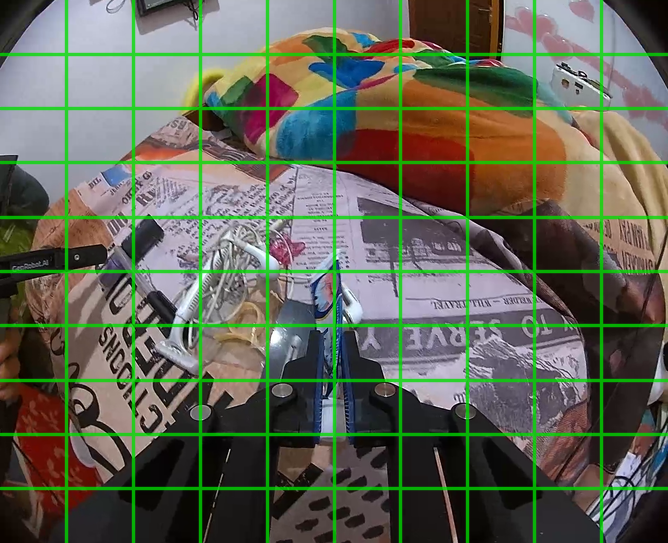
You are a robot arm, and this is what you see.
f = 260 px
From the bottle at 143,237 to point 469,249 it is 28.1cm.
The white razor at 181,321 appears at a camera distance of 14.1cm.
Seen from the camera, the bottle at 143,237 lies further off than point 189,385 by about 5.9cm.
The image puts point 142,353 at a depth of 14.9cm.
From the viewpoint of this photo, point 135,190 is 30.3cm away.
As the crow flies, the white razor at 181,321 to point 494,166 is 28.3cm.
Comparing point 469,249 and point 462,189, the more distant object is point 462,189.
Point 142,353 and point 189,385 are 5.5cm apart.
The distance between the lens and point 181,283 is 18.2cm.
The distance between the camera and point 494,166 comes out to 19.4cm.
